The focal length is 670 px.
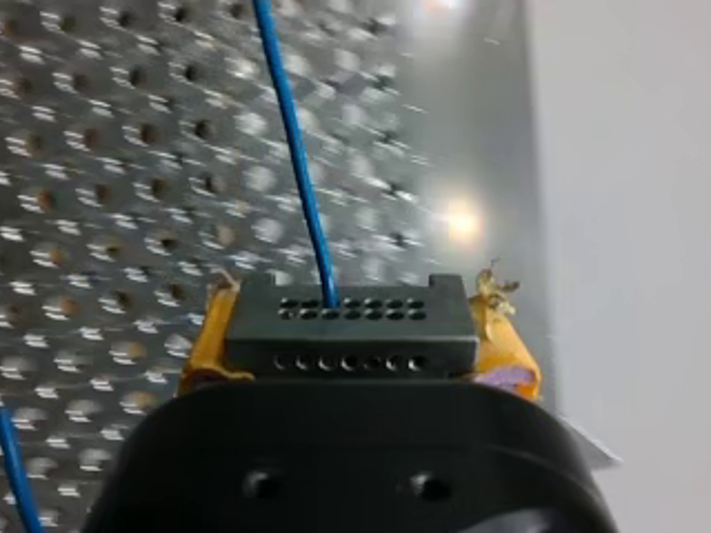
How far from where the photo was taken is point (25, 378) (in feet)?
0.872

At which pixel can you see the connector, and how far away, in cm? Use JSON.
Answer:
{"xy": [347, 332], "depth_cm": 11.0}

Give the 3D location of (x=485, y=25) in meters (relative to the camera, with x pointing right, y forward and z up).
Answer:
(0.053, 0.274, 0.097)

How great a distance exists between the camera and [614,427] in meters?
0.316

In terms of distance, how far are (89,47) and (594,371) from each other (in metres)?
0.254

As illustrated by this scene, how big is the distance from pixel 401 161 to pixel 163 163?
94mm

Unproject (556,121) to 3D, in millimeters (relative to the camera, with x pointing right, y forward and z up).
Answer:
(86, 289, 62)

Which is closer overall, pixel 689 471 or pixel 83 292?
pixel 83 292

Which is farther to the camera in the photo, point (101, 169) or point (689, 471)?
point (689, 471)

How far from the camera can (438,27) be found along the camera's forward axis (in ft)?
0.887

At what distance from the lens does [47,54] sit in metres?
0.251

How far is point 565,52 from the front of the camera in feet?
0.943

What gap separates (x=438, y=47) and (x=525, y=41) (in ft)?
0.125

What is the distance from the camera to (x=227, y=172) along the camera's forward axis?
0.863ft

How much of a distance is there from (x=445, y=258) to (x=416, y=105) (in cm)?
6.4

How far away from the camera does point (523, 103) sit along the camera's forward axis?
280 mm

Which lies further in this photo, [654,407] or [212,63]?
[654,407]

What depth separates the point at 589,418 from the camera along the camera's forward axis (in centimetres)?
31.3
